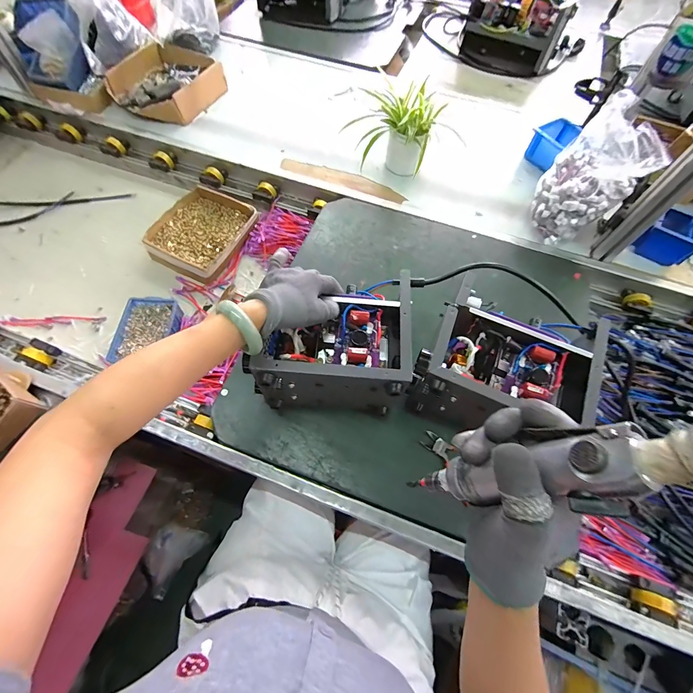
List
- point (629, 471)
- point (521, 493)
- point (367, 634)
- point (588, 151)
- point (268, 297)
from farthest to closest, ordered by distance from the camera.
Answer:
point (588, 151), point (367, 634), point (268, 297), point (521, 493), point (629, 471)

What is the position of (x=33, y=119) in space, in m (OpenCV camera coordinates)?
(-0.847, -0.613, 0.899)

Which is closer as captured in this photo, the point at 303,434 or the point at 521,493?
the point at 521,493

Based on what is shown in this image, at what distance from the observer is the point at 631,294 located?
2.352 feet

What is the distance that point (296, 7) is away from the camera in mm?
1188

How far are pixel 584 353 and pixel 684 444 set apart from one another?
0.317m

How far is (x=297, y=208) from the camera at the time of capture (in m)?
0.826

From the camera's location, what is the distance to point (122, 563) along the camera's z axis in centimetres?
79.9

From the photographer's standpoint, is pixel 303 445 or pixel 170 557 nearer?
pixel 303 445

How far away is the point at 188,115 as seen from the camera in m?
0.868

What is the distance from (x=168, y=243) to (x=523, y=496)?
0.828 metres

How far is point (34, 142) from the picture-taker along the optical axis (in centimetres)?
92.4

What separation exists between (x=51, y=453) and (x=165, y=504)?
97.1 centimetres

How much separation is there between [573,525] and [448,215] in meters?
0.634

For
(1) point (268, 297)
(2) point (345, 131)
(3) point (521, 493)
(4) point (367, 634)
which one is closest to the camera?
(3) point (521, 493)

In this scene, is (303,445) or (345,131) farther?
(345,131)

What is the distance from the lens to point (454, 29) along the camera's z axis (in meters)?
1.134

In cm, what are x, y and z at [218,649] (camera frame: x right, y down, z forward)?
(-9.1, 21.7, 23.8)

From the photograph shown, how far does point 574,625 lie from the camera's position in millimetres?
459

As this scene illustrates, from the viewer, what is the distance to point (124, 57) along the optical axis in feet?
2.900

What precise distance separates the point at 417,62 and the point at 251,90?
1.784 feet

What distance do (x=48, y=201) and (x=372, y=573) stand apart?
1149mm

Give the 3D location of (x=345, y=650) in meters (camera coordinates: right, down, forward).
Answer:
(-0.001, 0.240, 0.262)
